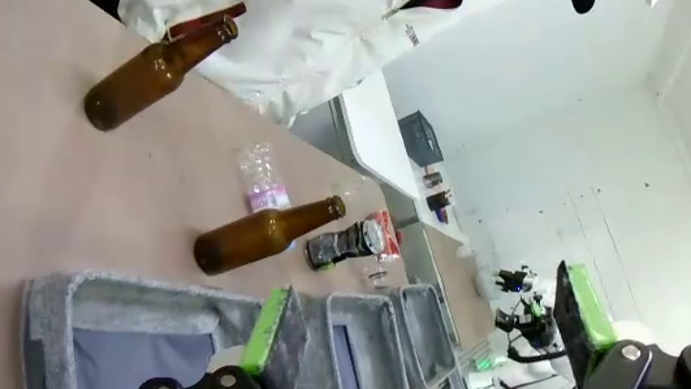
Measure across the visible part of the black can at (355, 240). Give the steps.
Physical span ~ 13.9 cm
Edges: (305, 255), (383, 233)
Apparent span = sqrt((383 - 305)**2 + (255 - 233)**2) = 81 px
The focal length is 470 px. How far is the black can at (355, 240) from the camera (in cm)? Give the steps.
Depth = focal length * physical span / apparent span = 470 * 13.9 / 81 = 80.7 cm
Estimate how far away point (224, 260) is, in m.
0.51
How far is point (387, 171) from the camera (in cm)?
152.6
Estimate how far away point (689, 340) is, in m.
2.98
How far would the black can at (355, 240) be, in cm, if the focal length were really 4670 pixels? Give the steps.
Depth = focal length * physical span / apparent span = 4670 * 13.9 / 81 = 801.4 cm
